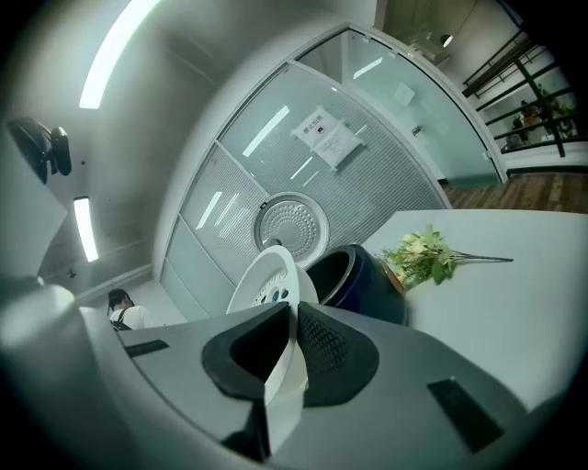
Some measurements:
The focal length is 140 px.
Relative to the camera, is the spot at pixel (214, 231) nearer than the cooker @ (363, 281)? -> No
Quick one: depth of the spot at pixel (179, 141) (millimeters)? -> Roughly 1345 millimeters
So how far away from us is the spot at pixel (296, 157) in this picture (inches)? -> Roughly 41.7 inches
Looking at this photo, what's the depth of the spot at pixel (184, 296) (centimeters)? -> Roughly 209.5 centimeters
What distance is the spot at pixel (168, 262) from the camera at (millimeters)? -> Roughly 2017 millimeters
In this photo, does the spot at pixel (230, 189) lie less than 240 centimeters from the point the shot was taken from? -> Yes
